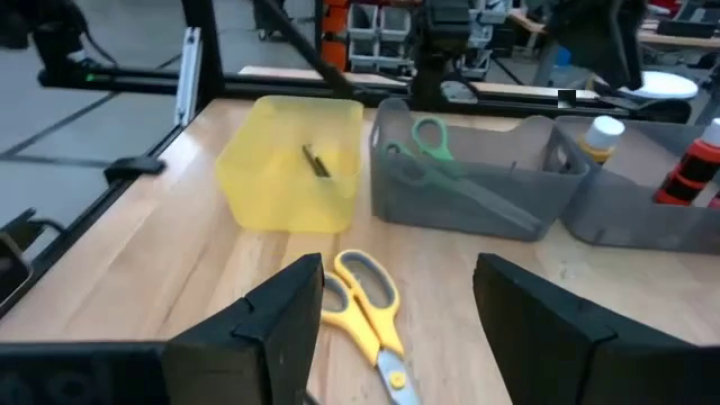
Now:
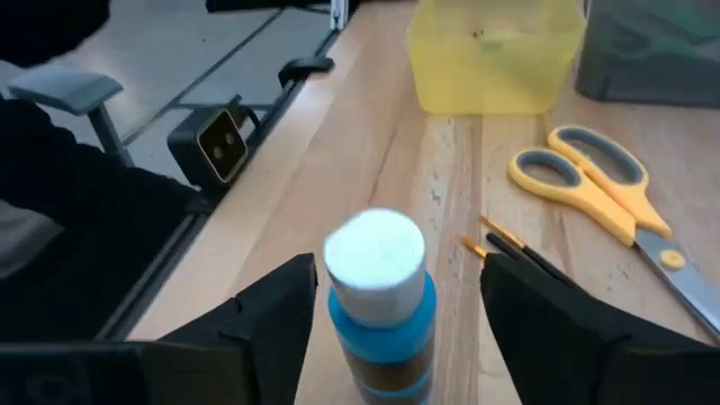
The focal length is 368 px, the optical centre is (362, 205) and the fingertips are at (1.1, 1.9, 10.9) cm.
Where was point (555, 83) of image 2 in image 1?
[348, 210]
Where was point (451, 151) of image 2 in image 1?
[253, 271]
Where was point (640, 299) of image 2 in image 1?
out of view
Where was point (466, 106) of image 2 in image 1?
[275, 224]
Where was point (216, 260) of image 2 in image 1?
out of view
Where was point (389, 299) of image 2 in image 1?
out of view
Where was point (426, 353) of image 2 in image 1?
out of view
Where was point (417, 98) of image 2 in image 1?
[233, 215]
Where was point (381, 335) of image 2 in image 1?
out of view
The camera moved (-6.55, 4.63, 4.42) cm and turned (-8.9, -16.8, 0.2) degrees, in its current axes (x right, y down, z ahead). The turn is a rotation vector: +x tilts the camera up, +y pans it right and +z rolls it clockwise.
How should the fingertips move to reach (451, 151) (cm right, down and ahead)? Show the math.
Same point in image 1: (253, 271)
Lens distortion: small
Corrected for the turn = (253, 271) rotated by (8.9, 16.8, -0.2) degrees = (365, 211)
Disparity in x = 365 - 451 = -86 px
Pixels from centre = 365 - 362 = 3 px
Depth = (focal length * move right - pixels from centre * move ahead) / disparity = (368 * (-6.55) - 3 * 4.42) / (-86) = (-2410.4 - 13.26) / (-86) = -2423.66 / (-86) = 28.2 cm
Right of the camera = (x - centre x) * depth / focal length = (451 - 362) * 28.2 / 368 = 6.8 cm
Down from the camera = (y - centre y) * depth / focal length = (151 - 205) * 28.2 / 368 = -4.1 cm
From the fingertips = (right, down, depth) - fingertips = (6.8, -4.1, 28.2) - (1.1, 1.9, 10.9) = (5.7, -6.0, 17.3) cm
Between the fingers? no
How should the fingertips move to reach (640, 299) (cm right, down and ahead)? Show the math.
Same point in image 1: out of view, so can't triangulate
Estimated depth ≈ 17.6 cm
Right of the camera ≈ 13.5 cm
Down from the camera ≈ 4.6 cm
From the fingertips = (right, down, depth) - fingertips = (13.5, 4.6, 17.6) - (1.1, 1.9, 10.9) = (12.4, 2.7, 6.7) cm
Between the fingers? no
